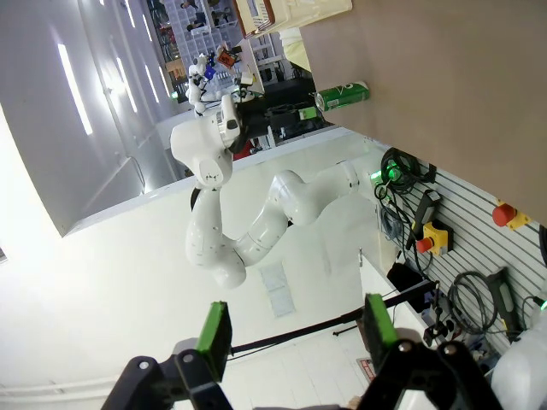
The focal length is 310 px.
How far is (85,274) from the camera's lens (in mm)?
1947

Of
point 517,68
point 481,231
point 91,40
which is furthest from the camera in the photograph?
point 91,40

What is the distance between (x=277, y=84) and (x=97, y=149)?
1980mm

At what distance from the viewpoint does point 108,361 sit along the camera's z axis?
229.5 centimetres

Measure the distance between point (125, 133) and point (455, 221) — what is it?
12.577ft

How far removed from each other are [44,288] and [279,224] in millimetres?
2168

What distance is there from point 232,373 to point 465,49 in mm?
2848

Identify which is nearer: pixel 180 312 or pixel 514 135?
pixel 514 135

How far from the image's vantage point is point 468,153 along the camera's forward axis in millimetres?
444

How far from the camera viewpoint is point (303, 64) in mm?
1393

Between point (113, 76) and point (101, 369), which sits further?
point (113, 76)

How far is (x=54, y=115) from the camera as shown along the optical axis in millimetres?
2071

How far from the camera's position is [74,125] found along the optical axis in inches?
94.65

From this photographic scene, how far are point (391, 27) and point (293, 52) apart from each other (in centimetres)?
99.5

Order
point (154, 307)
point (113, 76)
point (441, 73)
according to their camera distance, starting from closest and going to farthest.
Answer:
point (441, 73) → point (154, 307) → point (113, 76)

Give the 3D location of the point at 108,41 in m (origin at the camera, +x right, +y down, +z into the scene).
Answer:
(-2.385, -2.424, 3.443)

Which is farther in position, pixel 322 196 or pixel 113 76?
pixel 113 76

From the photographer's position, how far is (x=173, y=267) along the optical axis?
80.86 inches

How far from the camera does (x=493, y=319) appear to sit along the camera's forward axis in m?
0.608

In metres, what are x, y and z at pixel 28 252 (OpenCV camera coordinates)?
(-1.882, 0.300, 1.785)

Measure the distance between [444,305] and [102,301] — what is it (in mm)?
2256

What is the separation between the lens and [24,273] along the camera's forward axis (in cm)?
182.8

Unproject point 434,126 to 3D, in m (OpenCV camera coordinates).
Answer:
(0.291, -0.160, 0.510)
